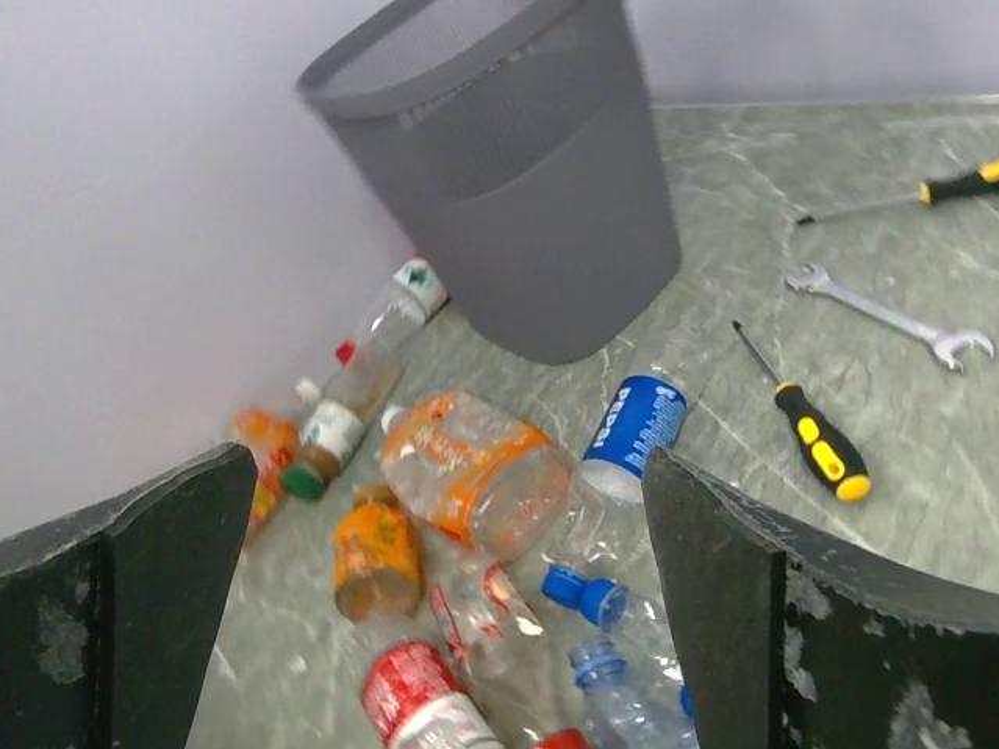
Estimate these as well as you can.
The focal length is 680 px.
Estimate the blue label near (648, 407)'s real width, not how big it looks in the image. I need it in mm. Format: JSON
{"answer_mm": 52}
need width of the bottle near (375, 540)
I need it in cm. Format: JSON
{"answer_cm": 6.4}
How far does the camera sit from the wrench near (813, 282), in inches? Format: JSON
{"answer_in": 22.3}
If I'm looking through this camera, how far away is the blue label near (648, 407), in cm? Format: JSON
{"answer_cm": 48.5}
